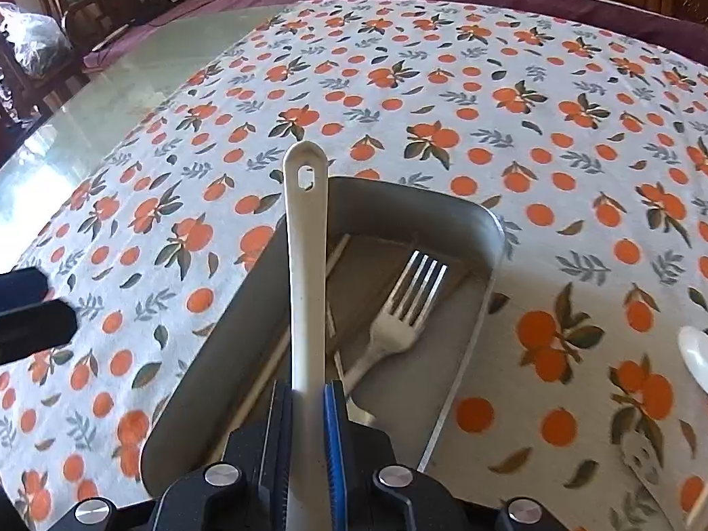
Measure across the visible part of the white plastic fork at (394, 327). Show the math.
True size ~ 2.6 cm
Edge pixels: (375, 317), (416, 340)
Apparent size = sqrt((416 - 375)**2 + (340 - 317)**2) = 47 px
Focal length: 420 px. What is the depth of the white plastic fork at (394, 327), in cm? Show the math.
Depth = focal length * true size / apparent size = 420 * 2.6 / 47 = 23.2 cm
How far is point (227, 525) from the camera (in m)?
0.070
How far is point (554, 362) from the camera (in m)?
0.203
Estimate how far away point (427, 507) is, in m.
0.069
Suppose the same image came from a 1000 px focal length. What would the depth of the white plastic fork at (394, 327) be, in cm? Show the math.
Depth = focal length * true size / apparent size = 1000 * 2.6 / 47 = 55.3 cm
